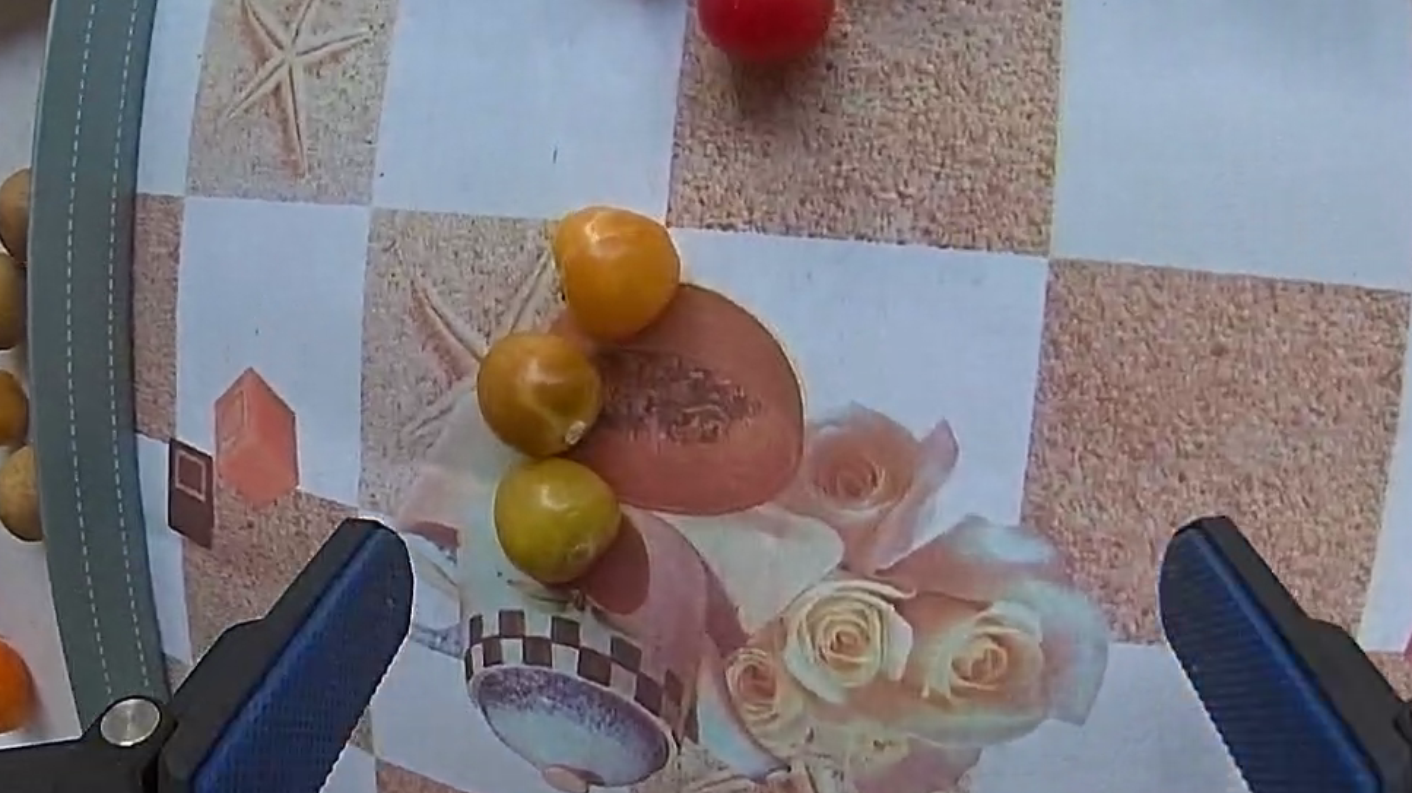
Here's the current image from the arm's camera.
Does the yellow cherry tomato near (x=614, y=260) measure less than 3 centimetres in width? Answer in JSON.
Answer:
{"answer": true}
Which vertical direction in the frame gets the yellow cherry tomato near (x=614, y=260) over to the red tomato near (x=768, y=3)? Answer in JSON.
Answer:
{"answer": "up"}
